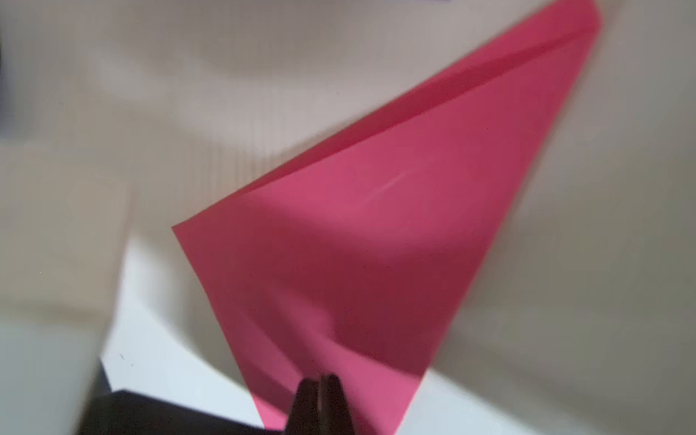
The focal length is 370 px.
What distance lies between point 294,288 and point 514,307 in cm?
5.9

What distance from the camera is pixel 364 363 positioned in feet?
0.356

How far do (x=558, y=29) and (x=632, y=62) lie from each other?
1.2 centimetres

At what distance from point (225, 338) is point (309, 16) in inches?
4.68

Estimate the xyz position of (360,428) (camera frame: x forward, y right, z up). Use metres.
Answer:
(0.120, 0.003, -0.060)

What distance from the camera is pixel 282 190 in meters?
0.103

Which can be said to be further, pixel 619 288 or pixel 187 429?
pixel 187 429

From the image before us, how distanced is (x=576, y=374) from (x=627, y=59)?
60 millimetres

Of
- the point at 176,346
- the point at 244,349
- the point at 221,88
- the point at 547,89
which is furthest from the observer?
the point at 176,346

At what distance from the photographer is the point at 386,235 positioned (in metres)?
0.092

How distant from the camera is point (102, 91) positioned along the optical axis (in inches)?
5.38

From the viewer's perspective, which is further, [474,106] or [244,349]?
[244,349]

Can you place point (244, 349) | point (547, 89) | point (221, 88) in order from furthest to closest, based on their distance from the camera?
point (244, 349)
point (221, 88)
point (547, 89)

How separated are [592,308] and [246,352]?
10.7cm

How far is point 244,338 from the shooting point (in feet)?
0.443

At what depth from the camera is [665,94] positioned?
0.064 meters

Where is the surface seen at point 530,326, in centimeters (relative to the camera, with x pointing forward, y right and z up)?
(8.8, 4.0, -2.2)

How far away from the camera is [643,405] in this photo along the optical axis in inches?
3.28

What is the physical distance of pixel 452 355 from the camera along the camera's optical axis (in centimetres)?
9.8

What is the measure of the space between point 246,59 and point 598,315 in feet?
0.324

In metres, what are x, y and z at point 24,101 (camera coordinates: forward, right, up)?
(0.182, -0.176, 0.059)

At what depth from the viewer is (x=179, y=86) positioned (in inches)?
4.45
